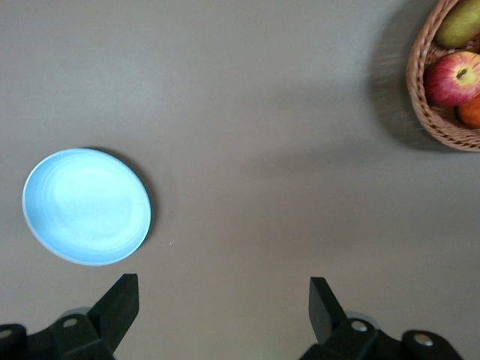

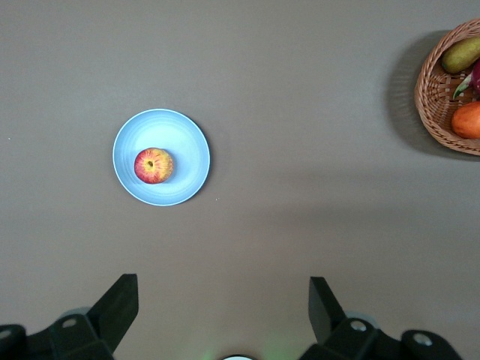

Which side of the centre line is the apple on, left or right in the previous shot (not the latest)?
right
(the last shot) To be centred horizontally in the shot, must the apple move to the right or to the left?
right
